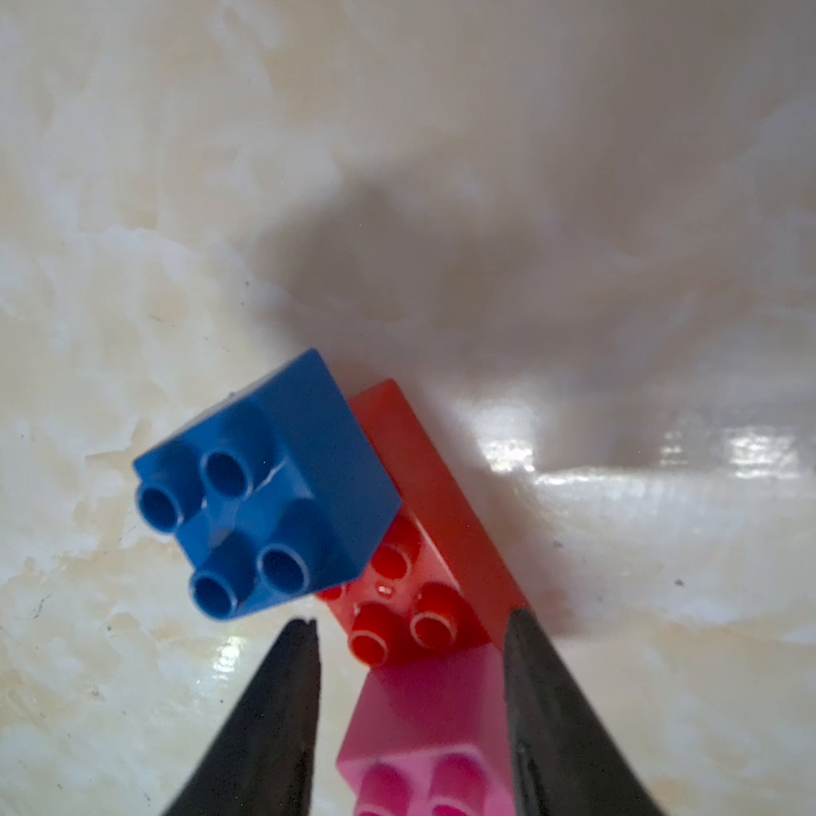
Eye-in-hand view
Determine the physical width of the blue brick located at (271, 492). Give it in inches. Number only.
1.5
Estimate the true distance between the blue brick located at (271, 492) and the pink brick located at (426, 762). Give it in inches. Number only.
2.1
